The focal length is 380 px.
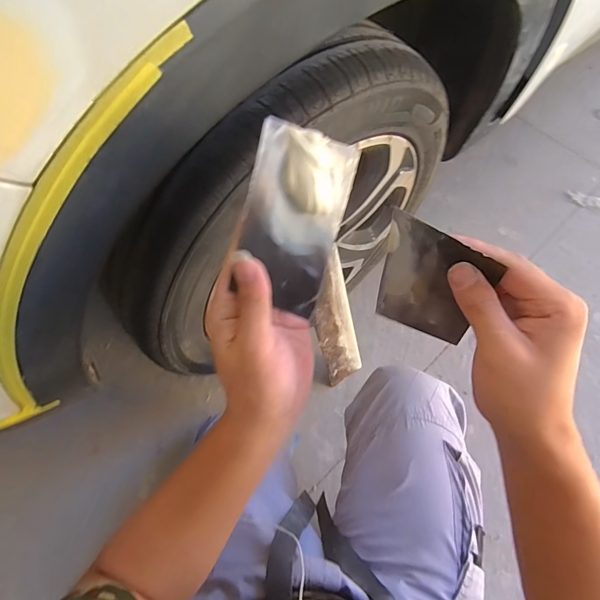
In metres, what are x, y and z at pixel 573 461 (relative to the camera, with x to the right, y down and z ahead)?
(0.169, 0.100, 0.238)

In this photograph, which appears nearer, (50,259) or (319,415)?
(50,259)

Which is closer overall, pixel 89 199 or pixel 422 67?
pixel 89 199

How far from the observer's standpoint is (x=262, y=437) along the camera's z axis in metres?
0.273

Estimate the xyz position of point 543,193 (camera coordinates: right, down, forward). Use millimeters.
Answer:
(706, -308, 1112)

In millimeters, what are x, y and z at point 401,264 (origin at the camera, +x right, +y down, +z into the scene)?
(73, -26, 278)

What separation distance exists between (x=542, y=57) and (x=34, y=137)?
72.8cm

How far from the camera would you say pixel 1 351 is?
1.066 feet

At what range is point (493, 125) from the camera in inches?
30.77

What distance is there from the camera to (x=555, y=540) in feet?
0.894

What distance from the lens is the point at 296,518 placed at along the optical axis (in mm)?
546

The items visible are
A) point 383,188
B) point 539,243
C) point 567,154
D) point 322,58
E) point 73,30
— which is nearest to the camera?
point 73,30

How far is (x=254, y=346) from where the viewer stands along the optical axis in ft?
0.808

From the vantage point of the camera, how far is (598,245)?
1.022 metres

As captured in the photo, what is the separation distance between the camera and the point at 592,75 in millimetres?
1332

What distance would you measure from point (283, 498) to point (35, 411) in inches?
14.34

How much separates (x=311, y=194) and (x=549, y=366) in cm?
17.7

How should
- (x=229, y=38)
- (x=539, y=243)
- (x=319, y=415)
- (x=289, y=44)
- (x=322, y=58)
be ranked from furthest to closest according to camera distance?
(x=539, y=243), (x=319, y=415), (x=322, y=58), (x=289, y=44), (x=229, y=38)

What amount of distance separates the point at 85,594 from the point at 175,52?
0.393 m

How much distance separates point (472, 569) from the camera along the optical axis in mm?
471

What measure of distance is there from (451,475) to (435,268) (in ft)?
1.225

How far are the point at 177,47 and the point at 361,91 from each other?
0.257 m
